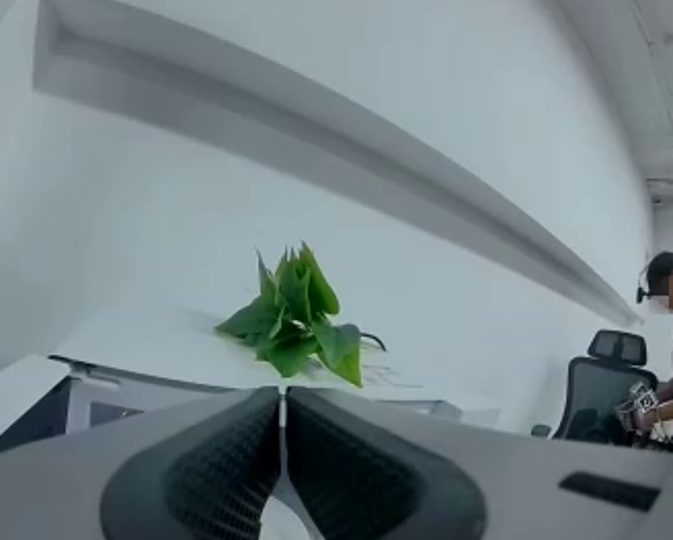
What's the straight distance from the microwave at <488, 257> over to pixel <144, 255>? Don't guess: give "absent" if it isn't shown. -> absent
Which is the more distant of pixel <230, 171> and pixel <218, 458>? -> pixel <230, 171>
